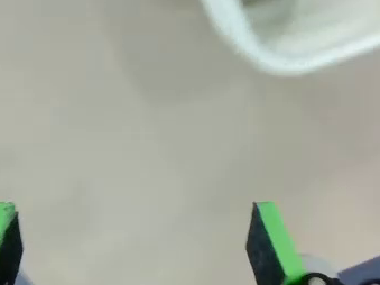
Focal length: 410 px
Question: In this picture, how far from the camera is point <206, 226> (mm)? Digits only.
Answer: 415

Question: what depth is point <138, 103> at
In mm, please. Digits only.
Answer: 358

Question: How far would I have to move to get from point <51, 16> to point <146, 156> in a straight line (mm)? Digits only.
Answer: 154

Question: how far away is point <51, 16> from the camera in this shot
In mm, please. Digits only.
Answer: 322

Question: distance camera point <116, 92>
In mm, please. Digits only.
Answer: 353

